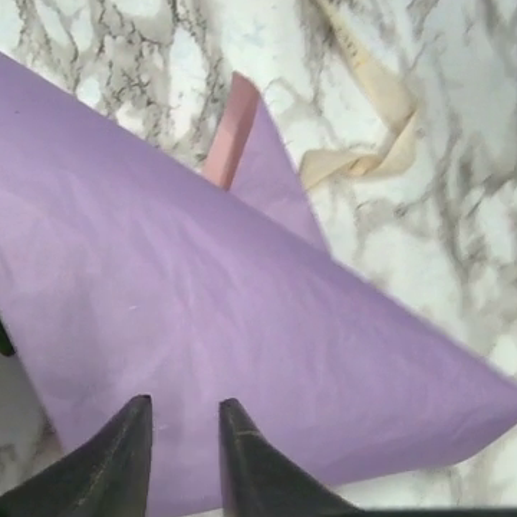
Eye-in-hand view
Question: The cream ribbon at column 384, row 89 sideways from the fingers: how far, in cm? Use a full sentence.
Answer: Measured left/right from the fingertips, the cream ribbon at column 384, row 89 sits 13.4 centimetres right.

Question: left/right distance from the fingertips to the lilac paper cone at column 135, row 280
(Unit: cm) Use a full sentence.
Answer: I need to move sideways to line up with the lilac paper cone at column 135, row 280, and the move is 1.9 centimetres left.

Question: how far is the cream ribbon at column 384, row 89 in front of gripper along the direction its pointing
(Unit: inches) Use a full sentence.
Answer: Looking down the gripper's axis, the fingertips are behind the cream ribbon at column 384, row 89 by 12.4 inches.

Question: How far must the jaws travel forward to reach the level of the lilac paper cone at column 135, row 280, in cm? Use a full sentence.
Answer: Along the tool axis, the lilac paper cone at column 135, row 280 sits beyond the tool tip by 6.3 centimetres.

